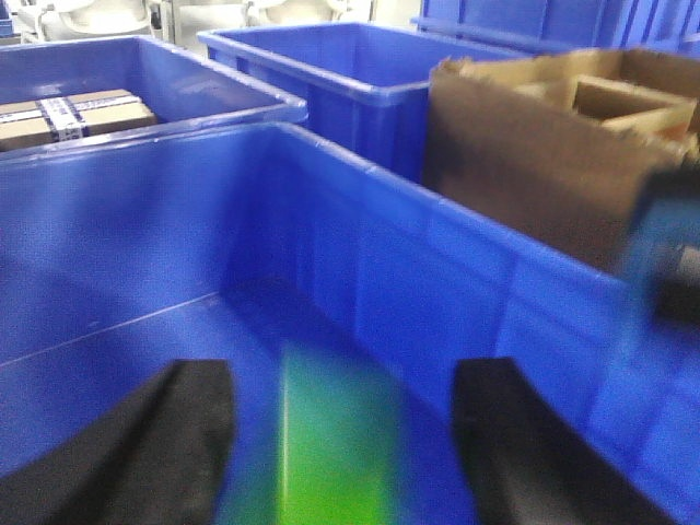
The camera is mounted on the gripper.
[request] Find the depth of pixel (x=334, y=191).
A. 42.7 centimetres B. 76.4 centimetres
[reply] A. 42.7 centimetres
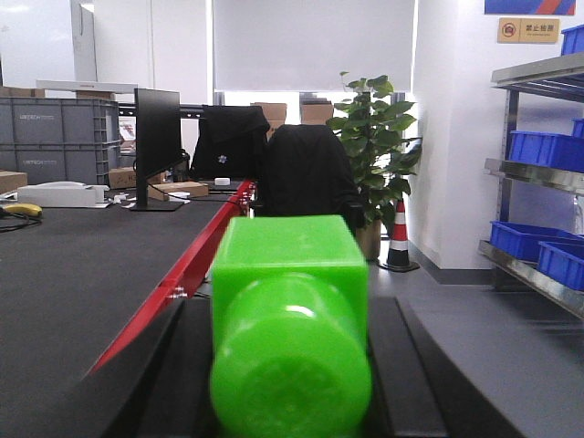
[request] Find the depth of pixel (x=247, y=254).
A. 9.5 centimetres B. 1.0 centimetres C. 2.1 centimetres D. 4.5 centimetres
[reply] A. 9.5 centimetres
